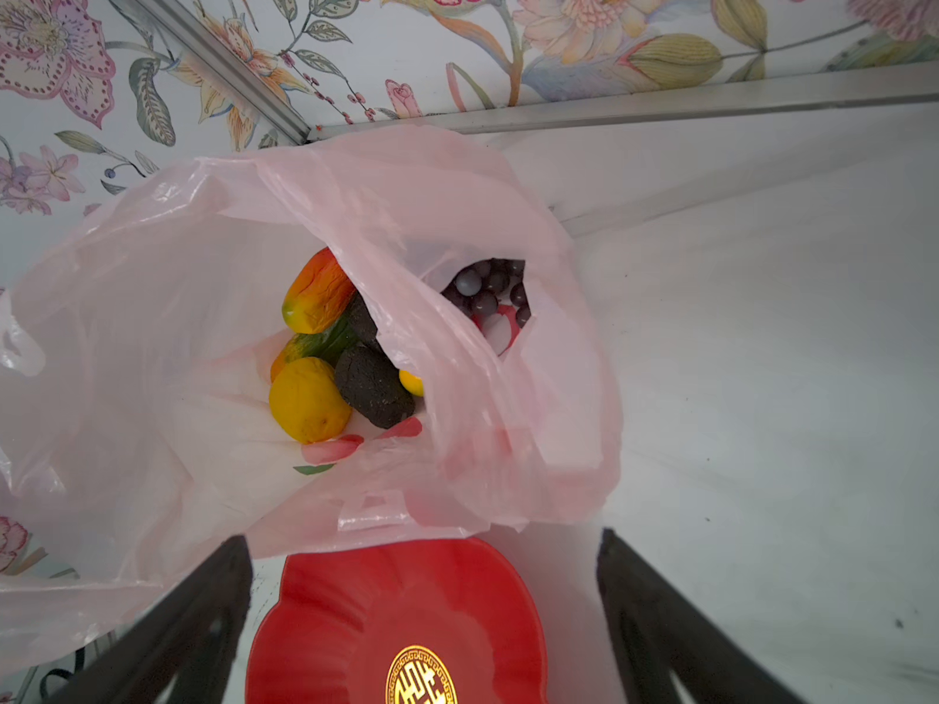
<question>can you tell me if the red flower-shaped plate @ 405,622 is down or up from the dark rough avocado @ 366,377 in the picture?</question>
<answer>down</answer>
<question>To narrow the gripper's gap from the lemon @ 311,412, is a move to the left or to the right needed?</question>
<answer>left</answer>
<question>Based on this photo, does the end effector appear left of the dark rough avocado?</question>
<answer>no</answer>
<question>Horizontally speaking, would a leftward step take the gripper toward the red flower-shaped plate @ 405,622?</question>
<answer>yes</answer>
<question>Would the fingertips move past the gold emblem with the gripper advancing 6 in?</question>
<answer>yes</answer>
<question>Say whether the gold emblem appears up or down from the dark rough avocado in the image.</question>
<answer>down</answer>
